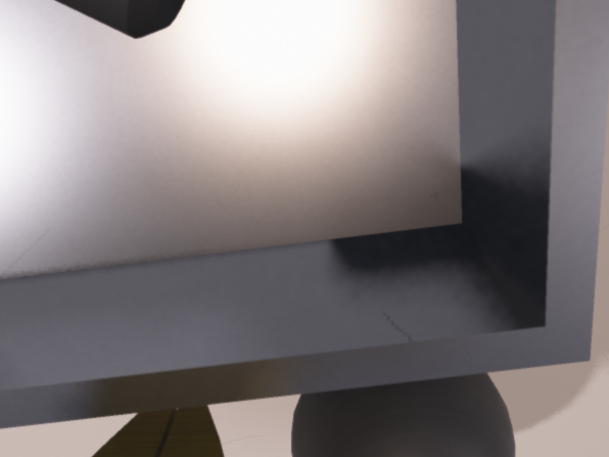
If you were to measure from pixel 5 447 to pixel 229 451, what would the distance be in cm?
5.0

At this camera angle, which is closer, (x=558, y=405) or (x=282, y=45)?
(x=282, y=45)

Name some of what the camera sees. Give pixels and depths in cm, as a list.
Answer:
- ball [405,431]: 8.2 cm

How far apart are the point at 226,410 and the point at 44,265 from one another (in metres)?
0.049

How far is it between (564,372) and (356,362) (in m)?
0.072

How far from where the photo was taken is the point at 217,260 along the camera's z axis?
0.102 meters

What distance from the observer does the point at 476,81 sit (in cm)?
8.4

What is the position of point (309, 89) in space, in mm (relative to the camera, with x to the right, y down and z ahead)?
(1, -24, 95)

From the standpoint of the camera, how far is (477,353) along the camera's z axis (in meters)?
0.070

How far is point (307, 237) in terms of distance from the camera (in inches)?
4.12

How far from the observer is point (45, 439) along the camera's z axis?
0.124m

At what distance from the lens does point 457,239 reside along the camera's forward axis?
0.317ft

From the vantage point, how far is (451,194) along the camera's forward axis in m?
0.102

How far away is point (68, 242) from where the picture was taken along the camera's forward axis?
0.343ft

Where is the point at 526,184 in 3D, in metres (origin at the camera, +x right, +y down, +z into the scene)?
(0.028, -0.006, 0.069)

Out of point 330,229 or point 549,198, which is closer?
point 549,198

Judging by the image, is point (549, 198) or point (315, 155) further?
point (315, 155)

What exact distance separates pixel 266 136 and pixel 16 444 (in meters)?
0.091
